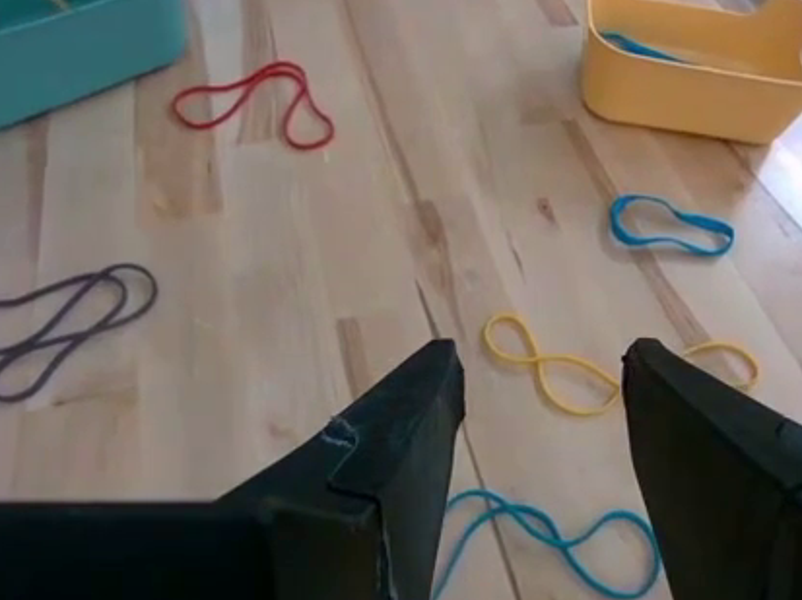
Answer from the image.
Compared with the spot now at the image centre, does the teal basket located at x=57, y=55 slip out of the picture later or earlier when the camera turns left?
later
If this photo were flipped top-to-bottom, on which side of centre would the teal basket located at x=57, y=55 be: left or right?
left
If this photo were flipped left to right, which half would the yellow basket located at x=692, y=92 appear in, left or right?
left
